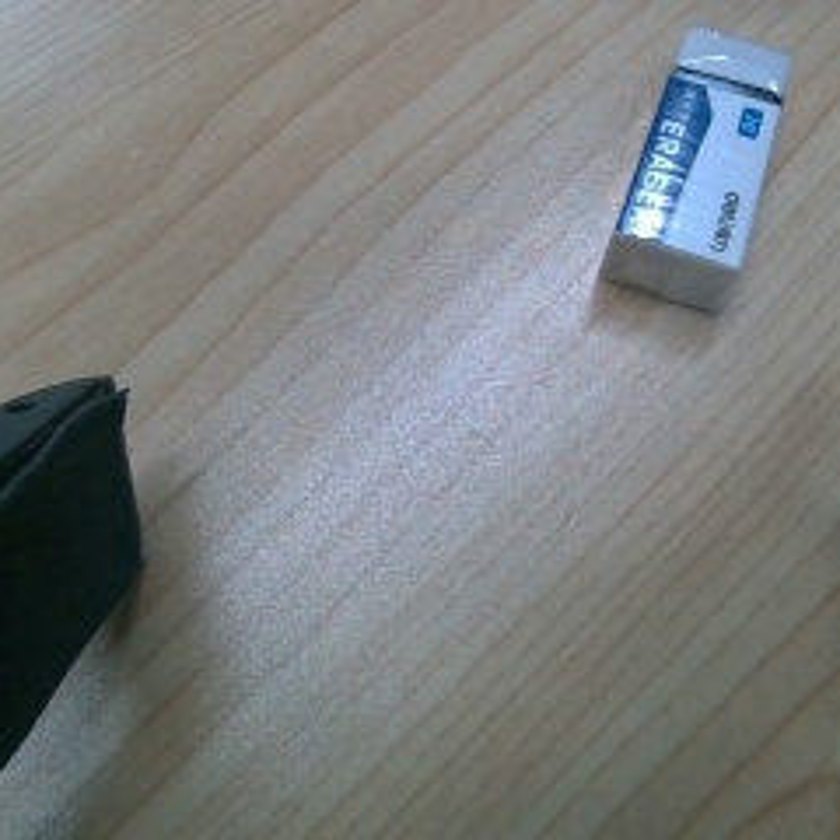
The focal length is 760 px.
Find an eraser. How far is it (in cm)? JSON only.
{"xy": [694, 166], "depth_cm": 10.6}
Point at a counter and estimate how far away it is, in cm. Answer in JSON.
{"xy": [243, 211], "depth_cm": 11.6}
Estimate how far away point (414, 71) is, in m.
0.13
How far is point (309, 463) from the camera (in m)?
0.10
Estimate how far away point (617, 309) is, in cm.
11.0
